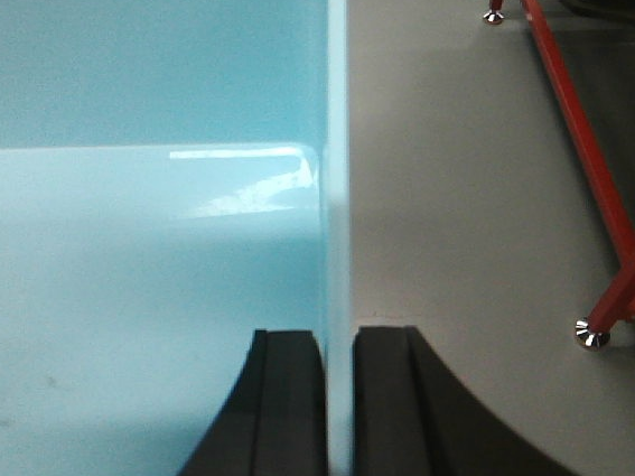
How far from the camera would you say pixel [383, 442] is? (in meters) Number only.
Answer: 0.084
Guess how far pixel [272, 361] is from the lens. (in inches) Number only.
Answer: 4.0
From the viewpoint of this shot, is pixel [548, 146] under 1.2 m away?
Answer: no
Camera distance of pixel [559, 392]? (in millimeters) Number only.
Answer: 1229
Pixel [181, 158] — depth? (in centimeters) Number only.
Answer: 26.4
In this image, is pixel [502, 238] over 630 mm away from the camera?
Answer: yes
